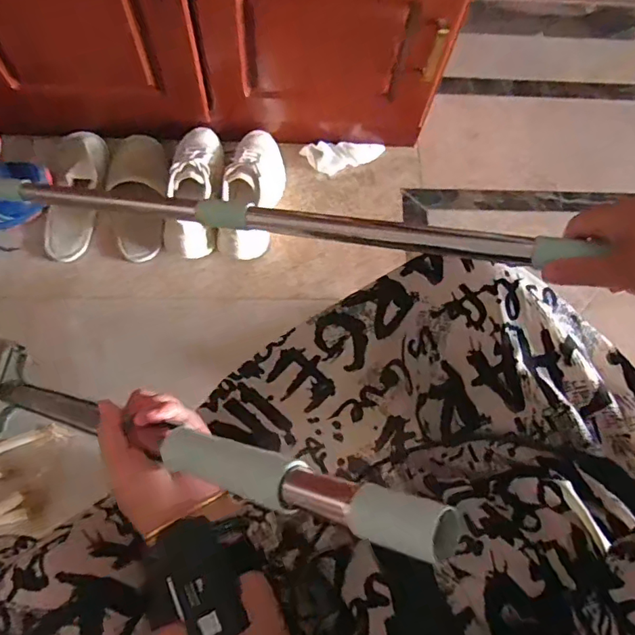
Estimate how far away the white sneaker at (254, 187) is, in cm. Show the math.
Opposite edges: (267, 132), (233, 258)
Actual size across the view ≈ 25.1 cm
Apparent size = sqrt((267 - 233)^2 + (258 - 132)^2) = 131 px
Focal length ≈ 510 px
Depth = focal length * actual size / apparent size = 510 * 25.1 / 131 = 97.7 cm
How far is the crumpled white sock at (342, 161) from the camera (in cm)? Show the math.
Opposite edges: (299, 151), (381, 155)
Actual size across the view ≈ 17.4 cm
Apparent size = sqrt((381 - 299)^2 + (155 - 151)^2) = 82 px
Depth = focal length * actual size / apparent size = 510 * 17.4 / 82 = 108.2 cm
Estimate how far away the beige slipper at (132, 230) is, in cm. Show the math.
Opposite edges: (140, 134), (130, 262)
Actual size across the view ≈ 24.7 cm
Apparent size = sqrt((140 - 130)^2 + (262 - 134)^2) = 128 px
Depth = focal length * actual size / apparent size = 510 * 24.7 / 128 = 98.4 cm
